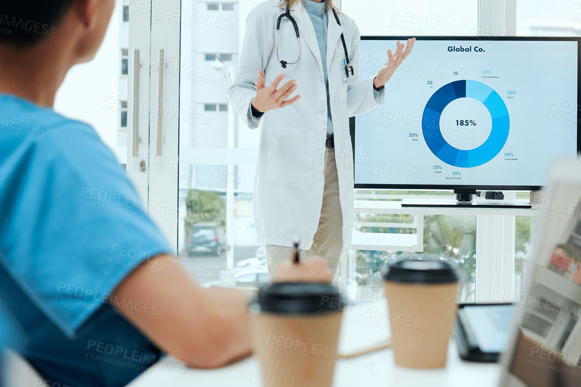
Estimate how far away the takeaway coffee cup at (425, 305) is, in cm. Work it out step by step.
Opposite edges: (420, 254), (420, 369)
Actual span ≈ 13.0 cm
Apparent span = 369 - 254 = 115 px
Focal length ≈ 590 px
Depth = focal length × actual span / apparent span = 590 × 13.0 / 115 = 66.7 cm
